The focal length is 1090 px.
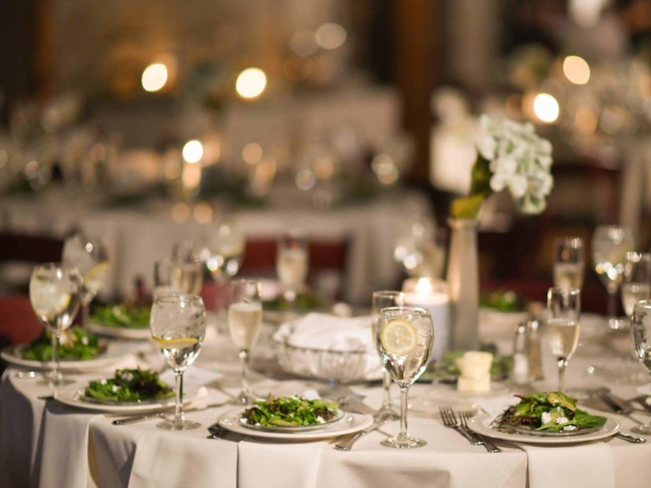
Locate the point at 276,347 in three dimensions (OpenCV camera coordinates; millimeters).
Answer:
(-106, 224, 2359)

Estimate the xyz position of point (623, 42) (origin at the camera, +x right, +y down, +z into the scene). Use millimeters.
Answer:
(3504, -2370, 12760)

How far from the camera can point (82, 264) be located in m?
2.72

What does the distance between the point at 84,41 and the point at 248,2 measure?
167cm

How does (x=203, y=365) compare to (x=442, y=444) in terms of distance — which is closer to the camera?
(x=442, y=444)

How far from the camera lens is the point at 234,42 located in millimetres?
10375

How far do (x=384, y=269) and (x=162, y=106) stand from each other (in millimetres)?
4764

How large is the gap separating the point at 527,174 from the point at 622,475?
807 millimetres

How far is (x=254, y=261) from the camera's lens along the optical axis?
403 cm

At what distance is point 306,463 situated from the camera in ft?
6.05

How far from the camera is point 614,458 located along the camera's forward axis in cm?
184

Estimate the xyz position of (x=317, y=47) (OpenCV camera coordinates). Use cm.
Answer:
(-8, -194, 1078)

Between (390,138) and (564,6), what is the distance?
27.0 feet

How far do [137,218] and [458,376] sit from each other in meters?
3.10

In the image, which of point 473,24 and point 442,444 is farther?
point 473,24

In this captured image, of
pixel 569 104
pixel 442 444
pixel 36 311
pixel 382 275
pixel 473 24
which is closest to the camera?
pixel 442 444

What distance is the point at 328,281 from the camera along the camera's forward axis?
5.79 m

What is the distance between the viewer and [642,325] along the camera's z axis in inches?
76.2

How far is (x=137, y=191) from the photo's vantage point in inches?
224

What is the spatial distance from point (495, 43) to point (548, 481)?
11.3 meters

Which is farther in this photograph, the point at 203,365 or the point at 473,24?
the point at 473,24

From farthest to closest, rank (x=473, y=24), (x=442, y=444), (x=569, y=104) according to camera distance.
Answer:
(x=473, y=24) → (x=569, y=104) → (x=442, y=444)

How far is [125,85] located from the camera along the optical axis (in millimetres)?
9720
